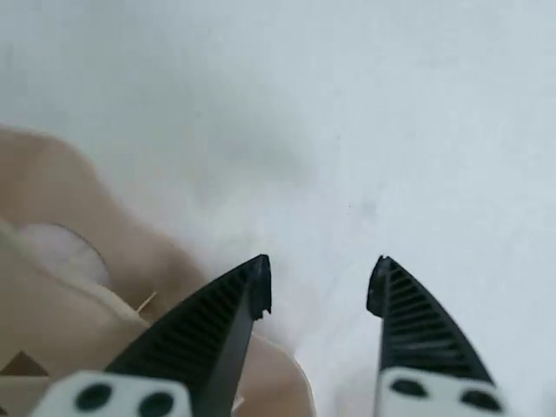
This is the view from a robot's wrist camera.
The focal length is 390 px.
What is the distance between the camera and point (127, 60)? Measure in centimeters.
16.6
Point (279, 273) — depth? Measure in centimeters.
17.6
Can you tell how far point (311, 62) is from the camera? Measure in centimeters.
16.7
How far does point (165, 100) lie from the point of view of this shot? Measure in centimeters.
16.8
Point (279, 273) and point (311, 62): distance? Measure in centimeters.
9.3
